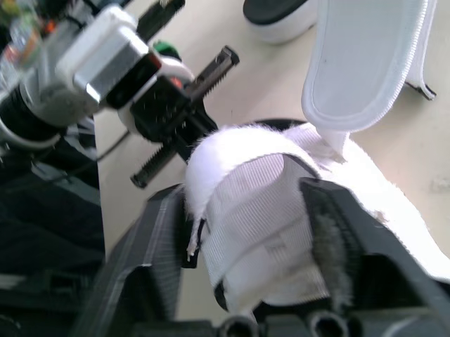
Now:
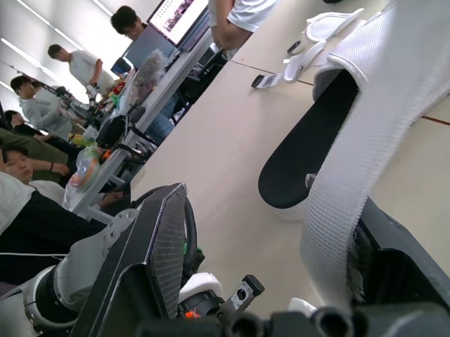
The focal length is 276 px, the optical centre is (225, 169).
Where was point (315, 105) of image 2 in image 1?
out of view
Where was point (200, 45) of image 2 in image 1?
out of view
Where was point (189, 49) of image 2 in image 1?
out of view
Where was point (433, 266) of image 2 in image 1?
on the gripper
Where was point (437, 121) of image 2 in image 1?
out of view
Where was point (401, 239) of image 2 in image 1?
on the gripper
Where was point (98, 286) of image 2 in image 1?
on the gripper
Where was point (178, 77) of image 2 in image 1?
out of view
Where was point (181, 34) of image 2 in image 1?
out of view
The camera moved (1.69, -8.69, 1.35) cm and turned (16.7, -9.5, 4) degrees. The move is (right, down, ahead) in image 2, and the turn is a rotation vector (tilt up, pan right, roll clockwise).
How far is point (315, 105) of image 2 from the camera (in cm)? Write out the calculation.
Same point in image 1: out of view, so can't triangulate
Depth by eye ≈ 28.1 cm
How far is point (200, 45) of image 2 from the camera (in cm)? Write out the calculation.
Same point in image 1: out of view, so can't triangulate
Depth by eye ≈ 117.5 cm
